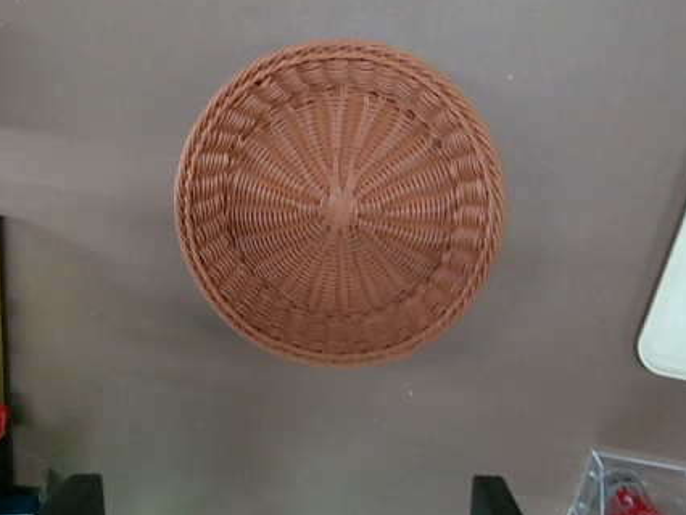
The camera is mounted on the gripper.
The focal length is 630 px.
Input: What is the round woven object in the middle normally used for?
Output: Holding things such as bread or fruit
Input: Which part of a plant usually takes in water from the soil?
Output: The roots
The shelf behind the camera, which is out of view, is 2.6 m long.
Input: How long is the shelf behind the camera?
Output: 2.6 m
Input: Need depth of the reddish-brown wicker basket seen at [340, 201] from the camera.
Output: Approx. 0.602 metres.
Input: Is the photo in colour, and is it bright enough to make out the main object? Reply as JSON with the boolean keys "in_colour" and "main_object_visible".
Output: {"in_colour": true, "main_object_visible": true}
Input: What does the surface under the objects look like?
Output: It is a plain, smooth grey-brown surface.
